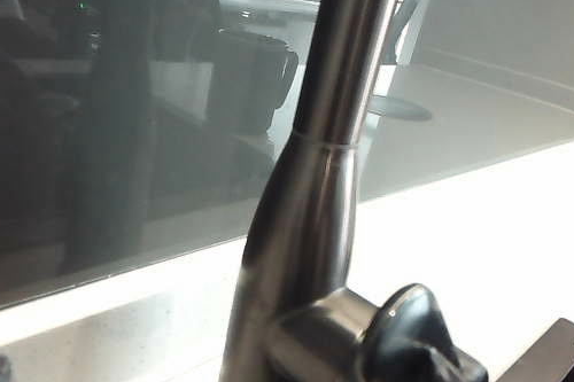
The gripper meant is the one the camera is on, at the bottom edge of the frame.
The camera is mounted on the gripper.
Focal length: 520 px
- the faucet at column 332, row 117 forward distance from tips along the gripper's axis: 9.0 centimetres
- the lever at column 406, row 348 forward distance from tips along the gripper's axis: 0.9 centimetres
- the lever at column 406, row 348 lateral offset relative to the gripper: 3.7 centimetres to the right
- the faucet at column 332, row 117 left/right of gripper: Right
